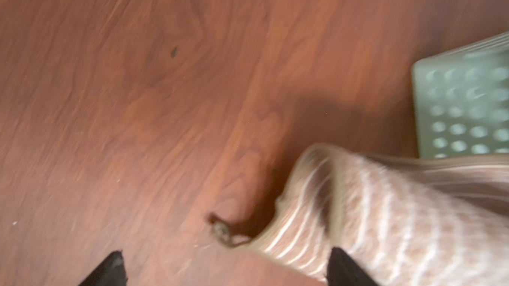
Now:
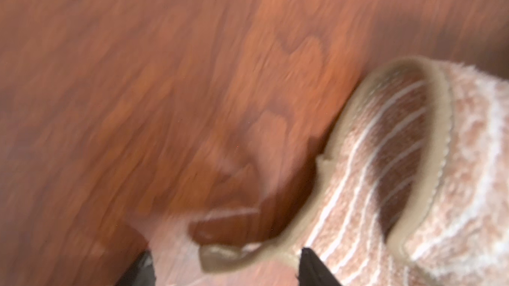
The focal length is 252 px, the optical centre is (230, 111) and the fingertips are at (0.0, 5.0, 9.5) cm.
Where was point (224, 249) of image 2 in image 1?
[224, 234]
